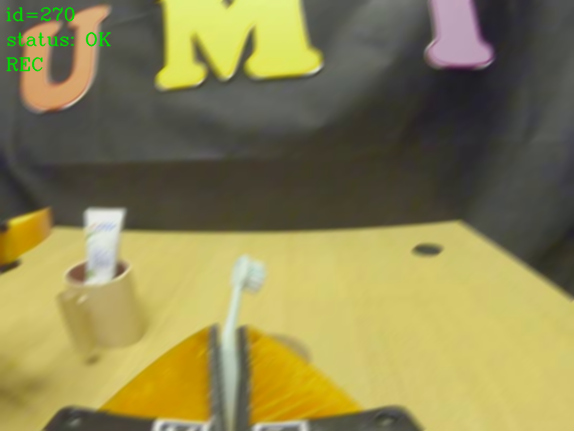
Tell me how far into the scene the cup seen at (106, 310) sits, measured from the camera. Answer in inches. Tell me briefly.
The camera is 12.3 in from the cup seen at (106, 310).

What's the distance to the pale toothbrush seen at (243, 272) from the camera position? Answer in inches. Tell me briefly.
Around 7.2 in.

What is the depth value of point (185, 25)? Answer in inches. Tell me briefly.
24.5 in.

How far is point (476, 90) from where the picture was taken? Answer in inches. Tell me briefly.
22.8 in from the camera.

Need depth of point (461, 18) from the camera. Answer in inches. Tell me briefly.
20.3 in, roughly.

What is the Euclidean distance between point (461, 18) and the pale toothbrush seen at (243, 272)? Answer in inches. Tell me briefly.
Straight line: 27.0 in.

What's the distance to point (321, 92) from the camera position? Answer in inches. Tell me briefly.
The camera is 24.8 in from point (321, 92).

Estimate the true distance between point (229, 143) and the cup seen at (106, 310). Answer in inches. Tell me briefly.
Estimated: 18.6 in.

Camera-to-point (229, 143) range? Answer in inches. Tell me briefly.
The camera is 26.9 in from point (229, 143).

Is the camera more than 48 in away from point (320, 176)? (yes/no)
no

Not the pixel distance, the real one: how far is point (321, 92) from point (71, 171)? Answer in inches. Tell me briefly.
approx 25.0 in

